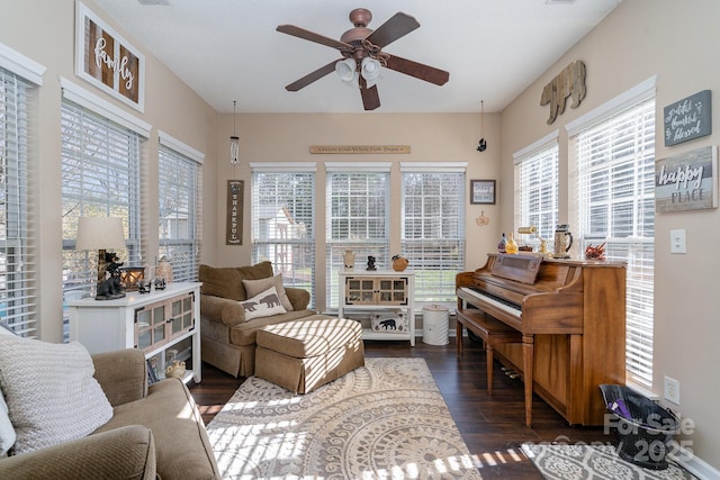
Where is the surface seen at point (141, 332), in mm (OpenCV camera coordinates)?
(-1404, 592, 2109)

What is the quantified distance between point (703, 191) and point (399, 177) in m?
2.85

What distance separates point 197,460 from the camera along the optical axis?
1179 millimetres

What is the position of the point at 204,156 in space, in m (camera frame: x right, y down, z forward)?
(-1.80, -0.96, 3.80)

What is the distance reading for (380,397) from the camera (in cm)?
255

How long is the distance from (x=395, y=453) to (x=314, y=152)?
334 centimetres

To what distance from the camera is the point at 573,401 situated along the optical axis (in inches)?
84.0

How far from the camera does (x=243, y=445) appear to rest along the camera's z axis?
77.4 inches

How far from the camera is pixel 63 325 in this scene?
2045mm

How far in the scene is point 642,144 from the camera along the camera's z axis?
6.96 feet

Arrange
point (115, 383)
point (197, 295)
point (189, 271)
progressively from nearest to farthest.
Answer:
point (115, 383), point (197, 295), point (189, 271)

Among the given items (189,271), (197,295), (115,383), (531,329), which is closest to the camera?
(115,383)

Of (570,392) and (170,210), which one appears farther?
(170,210)

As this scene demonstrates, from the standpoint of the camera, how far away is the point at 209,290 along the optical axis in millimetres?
3359

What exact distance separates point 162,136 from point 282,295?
1.90 metres

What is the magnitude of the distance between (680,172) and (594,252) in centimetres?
67

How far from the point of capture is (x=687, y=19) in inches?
69.9

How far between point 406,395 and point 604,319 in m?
1.48

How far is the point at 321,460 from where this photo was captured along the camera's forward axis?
1836 millimetres

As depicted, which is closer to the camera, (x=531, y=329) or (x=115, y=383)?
(x=115, y=383)

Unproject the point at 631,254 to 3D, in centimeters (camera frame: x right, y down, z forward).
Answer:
(182, 10, 221)

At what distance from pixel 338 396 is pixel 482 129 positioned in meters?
3.50
